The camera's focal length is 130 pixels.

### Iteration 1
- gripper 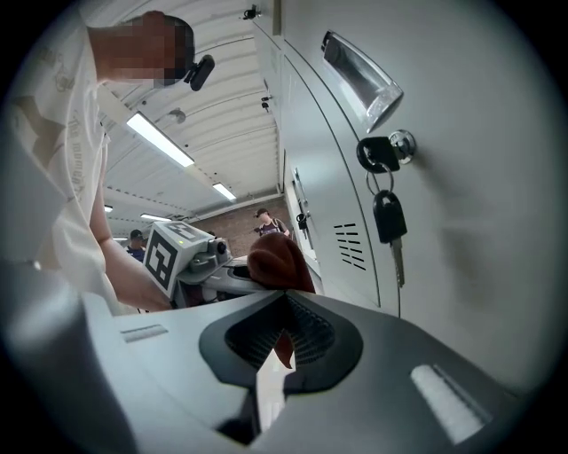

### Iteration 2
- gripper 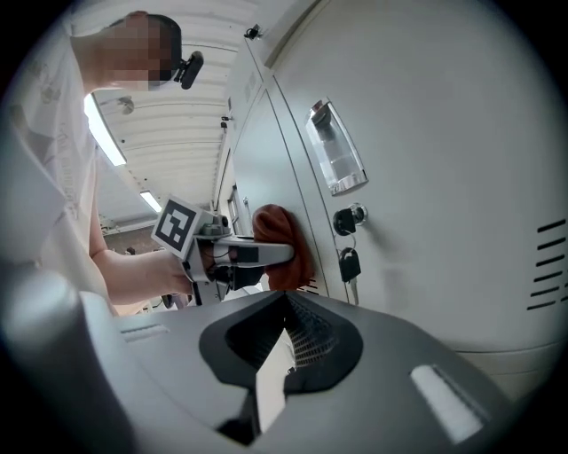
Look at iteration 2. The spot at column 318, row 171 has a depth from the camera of 144mm.
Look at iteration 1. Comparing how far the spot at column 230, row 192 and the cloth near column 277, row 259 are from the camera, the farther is the spot at column 230, row 192.
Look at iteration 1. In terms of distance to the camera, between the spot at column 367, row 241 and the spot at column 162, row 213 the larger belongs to the spot at column 162, row 213.
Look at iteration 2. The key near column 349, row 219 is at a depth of 104mm.
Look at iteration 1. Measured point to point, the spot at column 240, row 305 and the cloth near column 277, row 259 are 58mm apart.
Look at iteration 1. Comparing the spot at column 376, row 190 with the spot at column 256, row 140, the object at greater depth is the spot at column 256, row 140.
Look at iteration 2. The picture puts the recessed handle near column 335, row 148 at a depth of 119mm.
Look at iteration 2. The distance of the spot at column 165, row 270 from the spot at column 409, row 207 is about 273mm.
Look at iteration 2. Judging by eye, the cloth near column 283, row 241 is 176mm from the camera.
